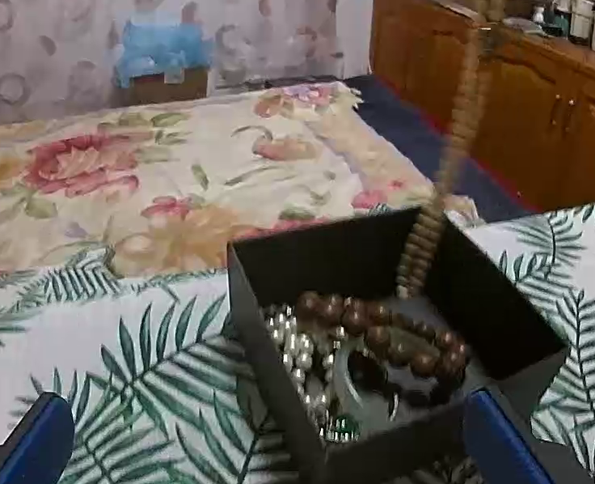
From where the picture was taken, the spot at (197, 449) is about 21.5 cm away.
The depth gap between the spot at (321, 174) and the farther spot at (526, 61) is 41.3 cm.
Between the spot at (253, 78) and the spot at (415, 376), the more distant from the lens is the spot at (253, 78).
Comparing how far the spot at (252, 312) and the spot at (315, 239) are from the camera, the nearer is the spot at (252, 312).
